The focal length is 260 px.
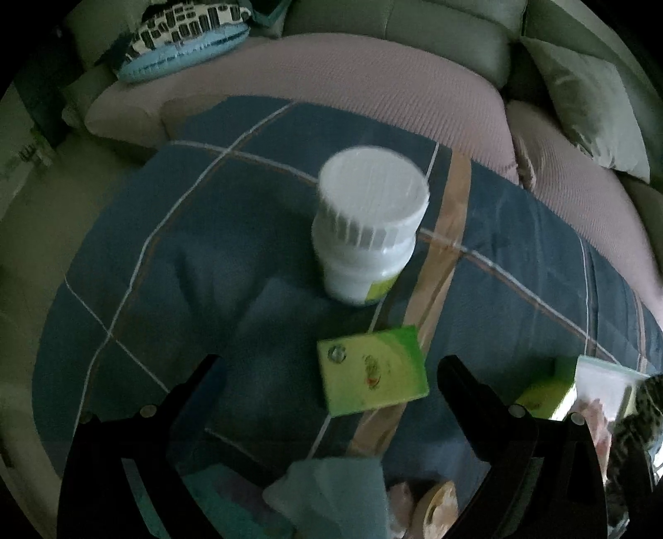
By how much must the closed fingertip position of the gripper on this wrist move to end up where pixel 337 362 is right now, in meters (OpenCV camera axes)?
(0.005, 0.010, 0.012)

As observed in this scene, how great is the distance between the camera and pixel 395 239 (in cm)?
10.3

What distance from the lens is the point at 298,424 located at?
5.81 inches

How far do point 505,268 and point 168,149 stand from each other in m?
0.39

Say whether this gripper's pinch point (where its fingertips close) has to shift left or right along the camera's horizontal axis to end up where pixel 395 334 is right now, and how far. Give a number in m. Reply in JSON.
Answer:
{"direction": "right", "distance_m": 0.040}

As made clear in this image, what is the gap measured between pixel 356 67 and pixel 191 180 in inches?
15.25

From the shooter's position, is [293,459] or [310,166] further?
[310,166]

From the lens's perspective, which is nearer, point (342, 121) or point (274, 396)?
point (274, 396)

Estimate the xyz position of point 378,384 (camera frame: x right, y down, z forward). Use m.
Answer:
(0.028, 0.057, 0.138)

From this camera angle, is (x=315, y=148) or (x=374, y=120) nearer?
(x=315, y=148)

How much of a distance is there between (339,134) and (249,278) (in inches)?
7.48

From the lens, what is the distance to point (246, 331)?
0.17 meters

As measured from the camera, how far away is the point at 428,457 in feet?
0.45

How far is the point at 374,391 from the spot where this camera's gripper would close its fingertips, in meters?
0.04

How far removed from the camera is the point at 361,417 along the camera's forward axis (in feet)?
0.49

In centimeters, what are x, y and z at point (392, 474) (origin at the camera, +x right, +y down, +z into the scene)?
(4.2, 12.8, 13.3)

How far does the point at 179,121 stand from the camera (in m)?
0.41

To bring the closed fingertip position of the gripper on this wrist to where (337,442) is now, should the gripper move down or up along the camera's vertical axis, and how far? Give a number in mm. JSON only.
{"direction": "down", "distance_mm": 68}

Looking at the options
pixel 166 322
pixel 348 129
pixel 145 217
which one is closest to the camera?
pixel 166 322

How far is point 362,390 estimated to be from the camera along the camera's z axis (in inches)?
5.39

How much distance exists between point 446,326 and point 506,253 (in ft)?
0.33

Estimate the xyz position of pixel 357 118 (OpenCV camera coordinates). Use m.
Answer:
(0.035, -0.207, 0.266)

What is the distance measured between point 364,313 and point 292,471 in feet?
0.39

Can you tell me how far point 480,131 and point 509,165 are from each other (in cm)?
7.2

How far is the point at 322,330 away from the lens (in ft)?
0.56

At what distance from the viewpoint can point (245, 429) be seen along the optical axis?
14.4 cm

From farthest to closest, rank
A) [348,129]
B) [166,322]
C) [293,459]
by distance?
[348,129] → [166,322] → [293,459]
